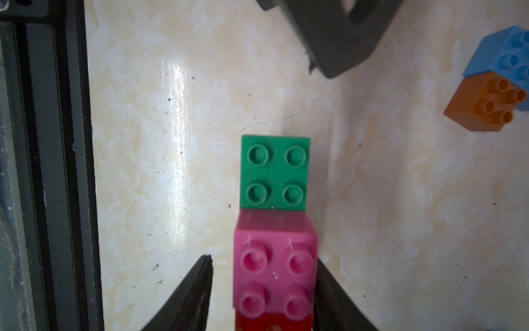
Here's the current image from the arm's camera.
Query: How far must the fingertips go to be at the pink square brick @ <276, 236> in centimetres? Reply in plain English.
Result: It's 4cm.
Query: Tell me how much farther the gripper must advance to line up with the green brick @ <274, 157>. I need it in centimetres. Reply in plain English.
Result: 1cm or so.
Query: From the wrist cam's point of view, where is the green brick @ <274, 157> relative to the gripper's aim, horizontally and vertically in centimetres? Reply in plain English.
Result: Move 1cm right and 5cm up to align with the green brick @ <274, 157>.
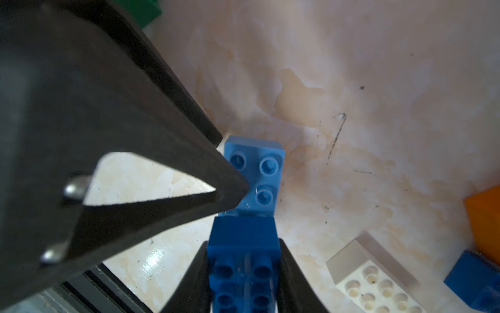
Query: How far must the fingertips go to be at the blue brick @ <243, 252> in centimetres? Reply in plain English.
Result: It's 2cm.
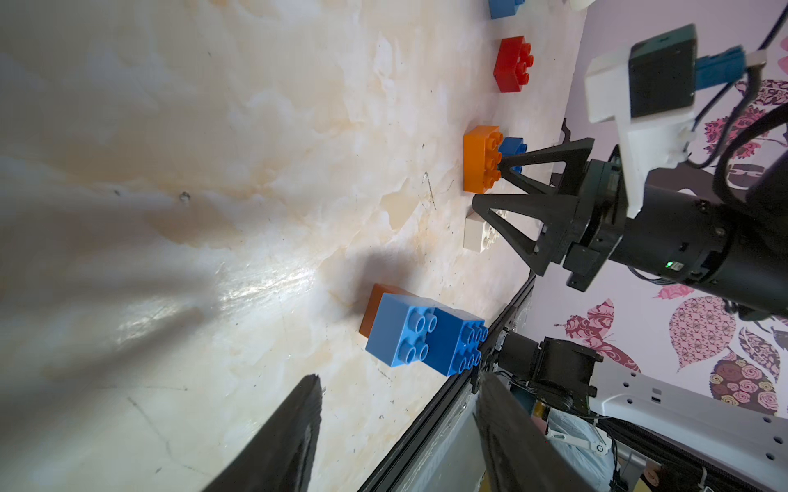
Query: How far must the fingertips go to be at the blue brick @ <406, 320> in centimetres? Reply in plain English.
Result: It's 5cm.
